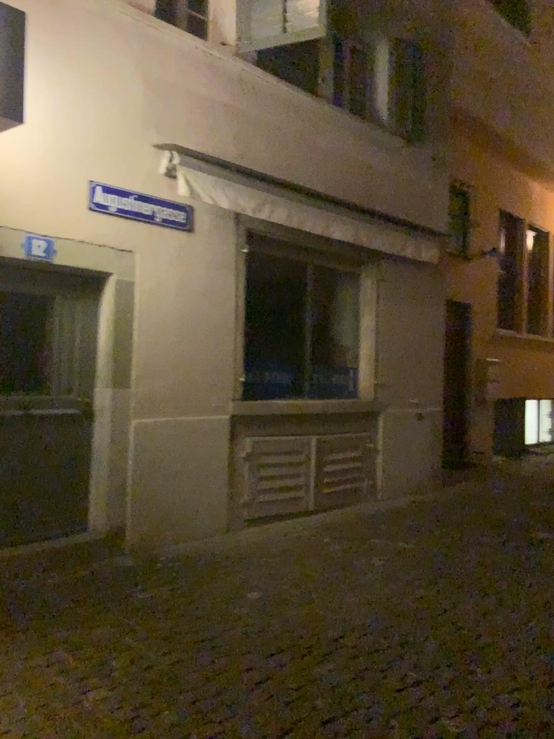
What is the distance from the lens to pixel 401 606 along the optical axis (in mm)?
3896

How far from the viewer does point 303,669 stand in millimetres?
3068

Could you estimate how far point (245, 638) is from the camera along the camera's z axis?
3361 mm

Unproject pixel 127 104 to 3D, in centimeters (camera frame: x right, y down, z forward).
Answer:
(-112, -194, 467)

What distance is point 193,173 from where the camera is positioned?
487 cm

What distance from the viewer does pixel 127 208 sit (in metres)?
4.64

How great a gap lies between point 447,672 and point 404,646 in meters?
0.30

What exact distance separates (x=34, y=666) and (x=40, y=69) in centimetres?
364

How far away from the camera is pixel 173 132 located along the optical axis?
16.3 feet

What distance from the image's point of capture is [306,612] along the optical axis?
3732mm

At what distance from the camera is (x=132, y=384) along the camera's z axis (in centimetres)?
475

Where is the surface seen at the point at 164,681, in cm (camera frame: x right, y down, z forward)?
(-52, 150, 290)

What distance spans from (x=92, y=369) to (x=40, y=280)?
73cm

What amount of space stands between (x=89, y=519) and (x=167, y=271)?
198 cm

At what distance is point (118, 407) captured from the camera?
4680 mm

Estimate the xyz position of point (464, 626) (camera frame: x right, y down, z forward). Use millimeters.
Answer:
(1118, 1569, 3660)

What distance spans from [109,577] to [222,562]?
0.80 meters

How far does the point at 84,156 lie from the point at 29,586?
2.92 metres
